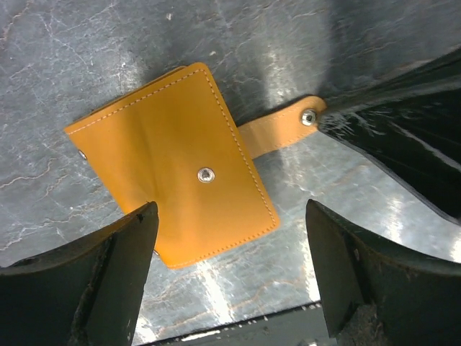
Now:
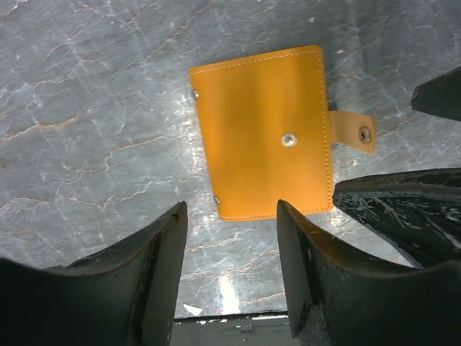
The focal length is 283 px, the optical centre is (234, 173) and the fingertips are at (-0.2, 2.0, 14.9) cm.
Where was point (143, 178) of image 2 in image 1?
[13, 225]
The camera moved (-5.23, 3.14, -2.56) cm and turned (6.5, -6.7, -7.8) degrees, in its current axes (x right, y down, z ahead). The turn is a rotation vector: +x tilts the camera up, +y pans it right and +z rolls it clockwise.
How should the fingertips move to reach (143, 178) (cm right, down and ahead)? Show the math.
Match in image 1: (13, 225)
Lens distortion: small
Corrected for the turn = (13, 225) rotated by (-6.5, 6.7, 7.8) degrees = (52, 226)
Parallax in x = 52 − 143 = -91 px
Pixels from centre = 52 − 234 = -182 px
Depth = (focal length × move right − pixels from centre × move ahead) ÷ parallax = (283 × (-5.23) − (-182) × (-2.56)) ÷ (-91) = (-1480.09 − 465.92) ÷ (-91) = -1946.01 ÷ (-91) = 21.4 cm
Right of the camera = (x − centre x) × depth ÷ focal length = (143 − 234) × 21.4 ÷ 283 = -6.9 cm
Down from the camera = (y − centre y) × depth ÷ focal length = (178 − 173) × 21.4 ÷ 283 = 0.4 cm
From the fingertips = (right, down, depth) − fingertips = (-6.9, 0.4, 21.4) − (-0.2, 2.0, 14.9) = (-6.7, -1.6, 6.5) cm
Would the fingertips close on that exact spot? no
